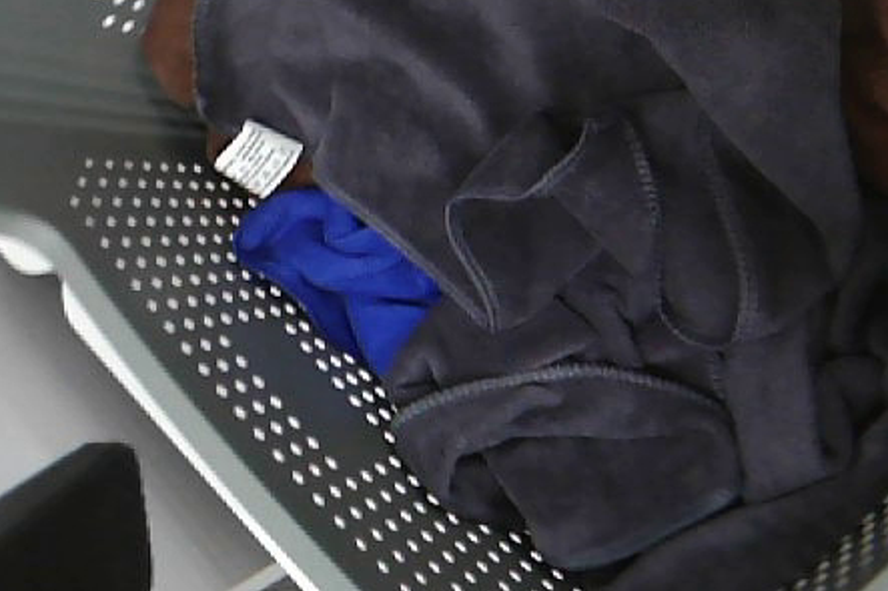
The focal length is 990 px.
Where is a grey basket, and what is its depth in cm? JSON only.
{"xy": [41, 135], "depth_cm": 38.7}
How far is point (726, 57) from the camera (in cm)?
29.8
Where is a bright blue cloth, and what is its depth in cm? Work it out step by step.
Position in the image: (365, 295)
Edges: (259, 204), (408, 336)
Apparent size = √((408 - 259)² + (336 - 204)²) = 199 px
True size ≈ 8.8 cm
Depth = focal length × true size / apparent size = 990 × 8.8 / 199 = 43.8 cm
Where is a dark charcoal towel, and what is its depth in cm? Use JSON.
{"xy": [544, 35], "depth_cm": 39.8}
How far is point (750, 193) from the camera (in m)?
0.352
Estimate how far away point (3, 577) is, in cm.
9.0
